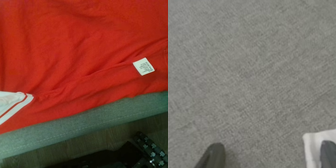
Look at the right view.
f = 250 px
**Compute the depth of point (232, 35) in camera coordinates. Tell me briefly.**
14.2 cm, roughly.

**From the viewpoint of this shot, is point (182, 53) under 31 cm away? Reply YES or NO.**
YES

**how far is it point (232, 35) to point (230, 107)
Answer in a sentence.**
I'd say 4.4 cm.

